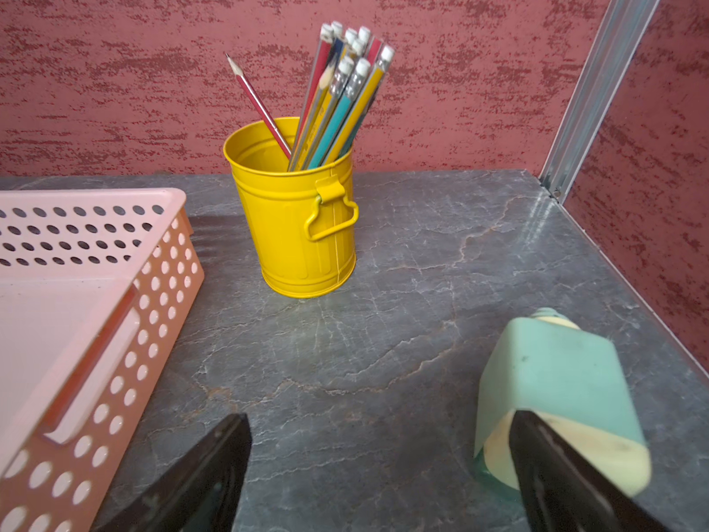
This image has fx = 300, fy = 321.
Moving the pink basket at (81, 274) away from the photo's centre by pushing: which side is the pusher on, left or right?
right
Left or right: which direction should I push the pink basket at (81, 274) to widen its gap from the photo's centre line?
left
